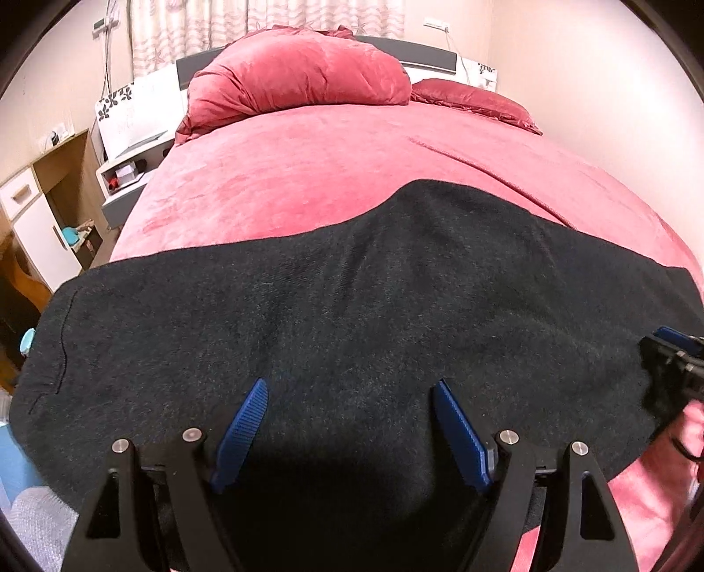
(1) Could you check if the surface at 303,386 is closer to the camera than 22 cm?
1. No
2. Yes
Solution: 2. Yes
(2) between the surface at 298,336 and the surface at 162,114 which is further from camera
1. the surface at 162,114
2. the surface at 298,336
Solution: 1. the surface at 162,114
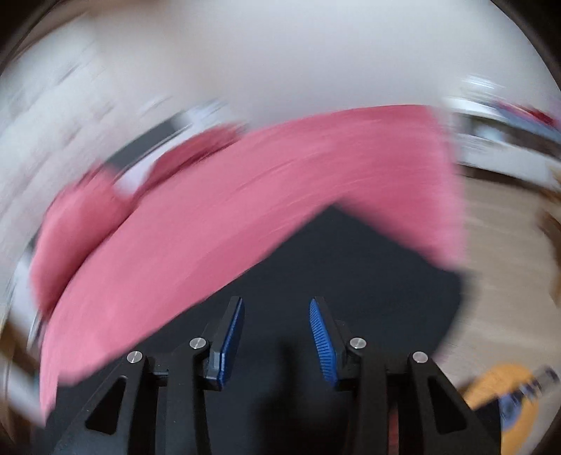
(3) Could you check if the surface at 435,314 is closer to the camera than 10 cm?
1. No
2. Yes
Solution: 1. No
(4) between the surface at 217,228 and the surface at 108,133 which is further from camera
1. the surface at 217,228
2. the surface at 108,133
Solution: 2. the surface at 108,133
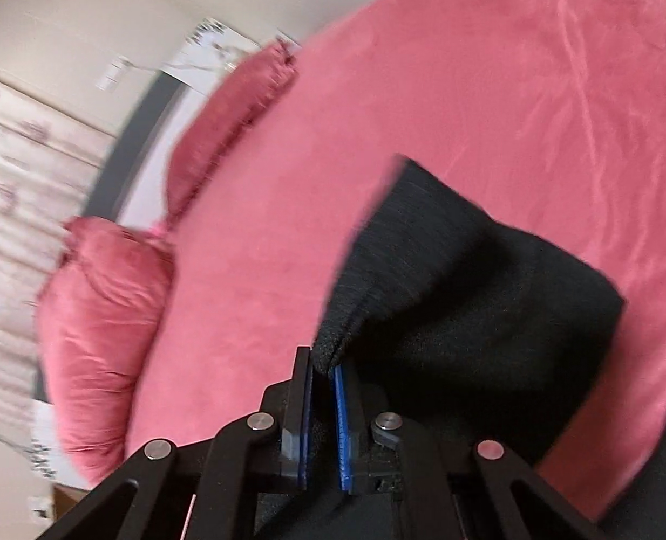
(5) Could you check if the surface at 315,13 is closer to the camera than 300 cm?
1. No
2. Yes
Solution: 2. Yes
(6) between the surface at 577,145 and the surface at 250,208 which is further from camera
1. the surface at 250,208
2. the surface at 577,145
Solution: 1. the surface at 250,208
